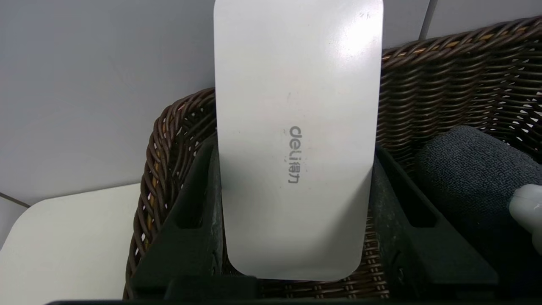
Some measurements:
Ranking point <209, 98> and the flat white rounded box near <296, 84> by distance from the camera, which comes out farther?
point <209, 98>
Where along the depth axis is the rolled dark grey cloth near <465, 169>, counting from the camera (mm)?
171 millimetres
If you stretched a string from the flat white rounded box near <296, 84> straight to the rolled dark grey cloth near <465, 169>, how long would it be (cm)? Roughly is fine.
14 centimetres
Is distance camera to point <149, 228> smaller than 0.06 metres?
no
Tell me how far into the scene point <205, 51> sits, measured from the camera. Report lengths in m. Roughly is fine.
0.18 metres
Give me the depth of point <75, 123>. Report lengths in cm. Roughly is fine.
22 centimetres
